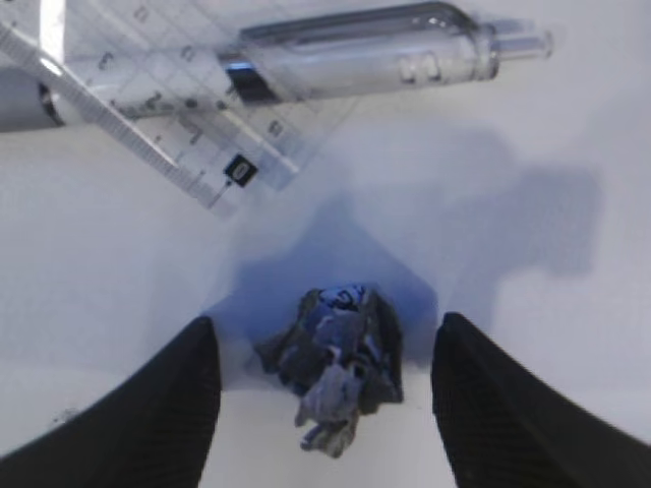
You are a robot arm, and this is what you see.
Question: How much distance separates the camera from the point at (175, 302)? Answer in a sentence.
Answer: The camera is 11.6 cm from the point at (175, 302).

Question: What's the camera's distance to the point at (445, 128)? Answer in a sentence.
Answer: Its depth is about 10.7 cm.

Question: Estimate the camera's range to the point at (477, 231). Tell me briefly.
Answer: 11.5 cm, roughly.

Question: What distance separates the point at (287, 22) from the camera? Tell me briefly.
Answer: Maybe 9.8 cm.

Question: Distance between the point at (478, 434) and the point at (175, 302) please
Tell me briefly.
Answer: Approximately 7.0 cm.

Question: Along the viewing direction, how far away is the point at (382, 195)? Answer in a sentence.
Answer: I'd estimate 11.1 cm.

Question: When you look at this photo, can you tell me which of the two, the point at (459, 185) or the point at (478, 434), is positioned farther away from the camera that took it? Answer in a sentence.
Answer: It would be the point at (459, 185).

